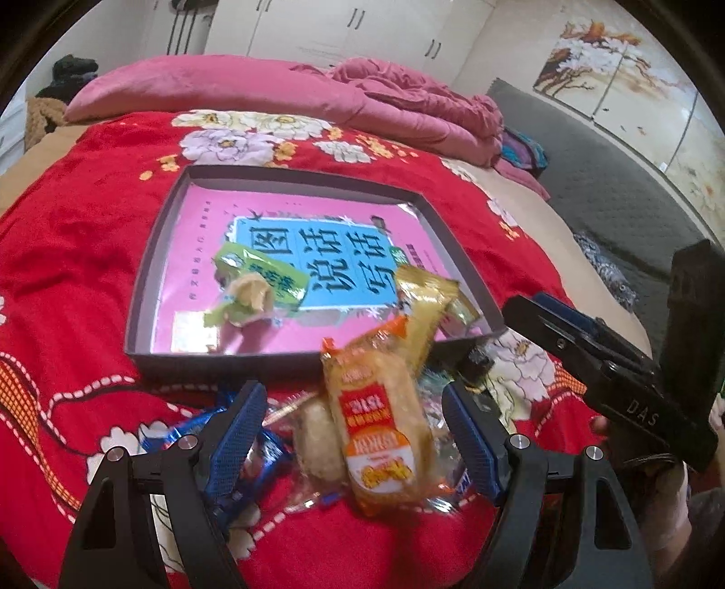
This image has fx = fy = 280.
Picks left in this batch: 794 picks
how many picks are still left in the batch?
There are 794 picks left in the batch.
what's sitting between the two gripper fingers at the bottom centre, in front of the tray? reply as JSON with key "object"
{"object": "orange snack packet"}
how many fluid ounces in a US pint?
A US pint is 16 US fluid ounces.
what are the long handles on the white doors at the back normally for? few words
pulling the doors open
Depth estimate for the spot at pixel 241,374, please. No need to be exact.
6 inches.
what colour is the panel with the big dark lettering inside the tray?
The panel is light blue.
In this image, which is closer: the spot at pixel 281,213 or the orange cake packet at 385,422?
The orange cake packet at 385,422.
